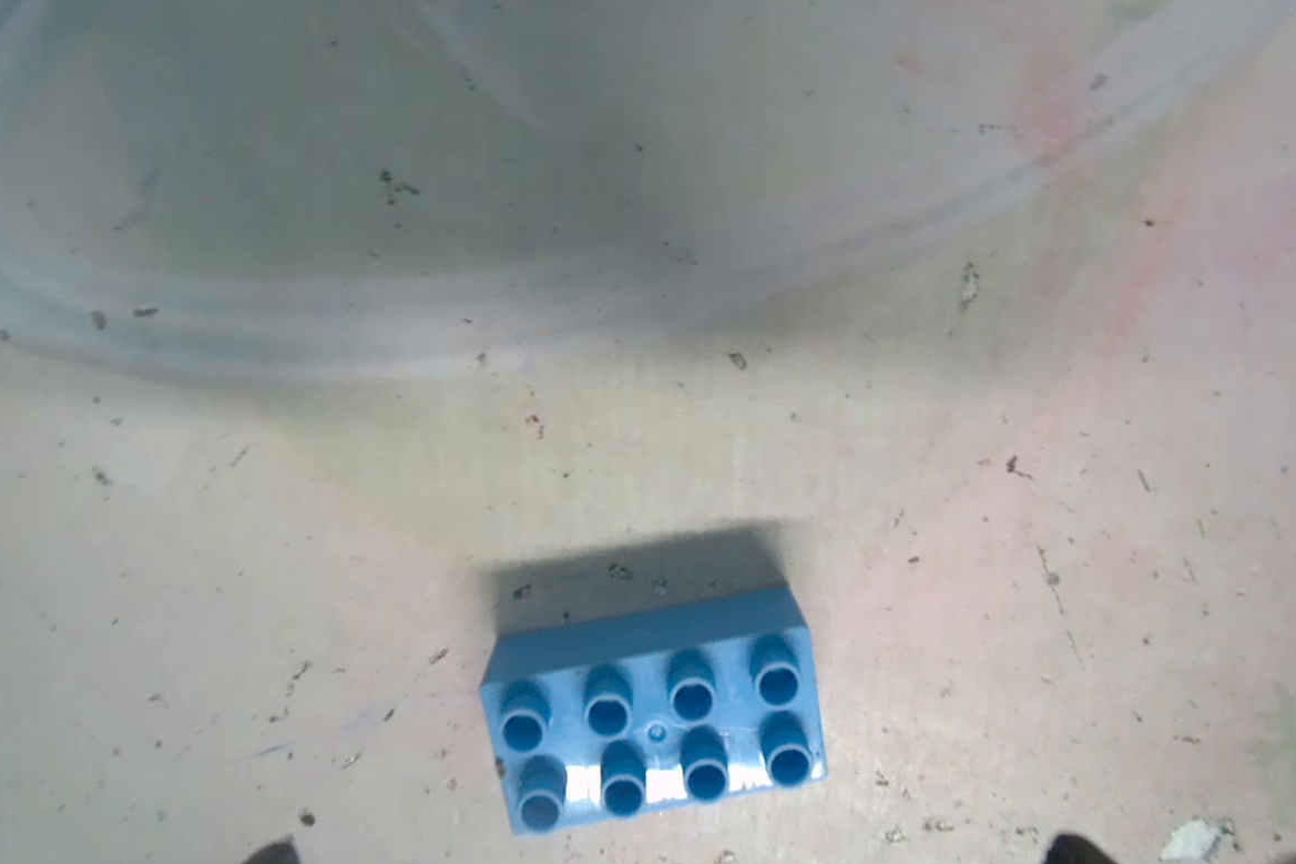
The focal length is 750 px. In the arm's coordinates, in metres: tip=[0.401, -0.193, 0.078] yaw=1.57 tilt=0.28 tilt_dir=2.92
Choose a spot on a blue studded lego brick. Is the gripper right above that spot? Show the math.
Blue studded lego brick: at (580, 771)
Going straight down, the gripper lands at: (657, 651)
Error right in the picture: about -0.015 m
Error up in the picture: about -0.023 m
Picture right, in the arm's axes = (cos(yaw), sin(yaw)) = (cos(1.57), sin(1.57)) = (0.001, 1.000)
Picture up, in the arm's axes = (-sin(yaw), cos(yaw)) = (-1.000, 0.001)
Move = error right * picture right + error up * picture up = -0.015 * (0.001, 1.000) + (-0.023) * (-1.000, 0.001) = (0.023, -0.015) m
Target = tip + move = (0.401, -0.193) + (0.023, -0.015) = (0.424, -0.208) m
Length of the move = sqrt(0.023^2 + (-0.015)^2) = 0.027 m
Lined up (within 0.02 m)? 0.027 >= 0.02, so no
